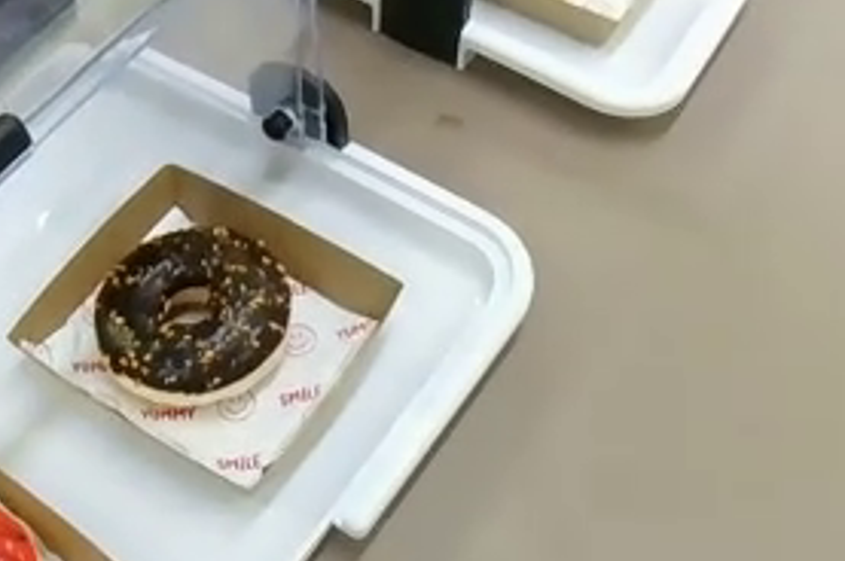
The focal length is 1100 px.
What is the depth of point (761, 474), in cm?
50.3
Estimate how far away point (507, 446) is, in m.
0.513
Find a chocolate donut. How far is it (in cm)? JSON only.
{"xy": [193, 312], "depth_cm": 51.4}
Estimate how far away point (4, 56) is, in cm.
38.0
